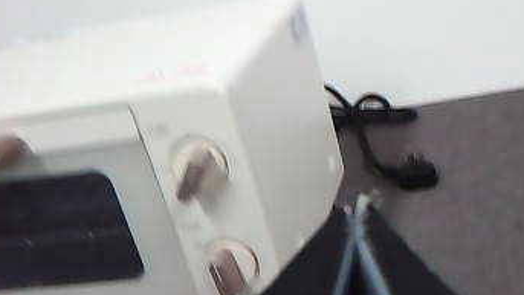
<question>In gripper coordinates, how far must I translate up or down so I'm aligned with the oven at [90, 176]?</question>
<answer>14cm down.</answer>
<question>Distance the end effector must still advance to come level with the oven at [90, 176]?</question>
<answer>Roughly 28cm.</answer>
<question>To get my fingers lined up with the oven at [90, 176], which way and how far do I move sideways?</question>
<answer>17cm left.</answer>
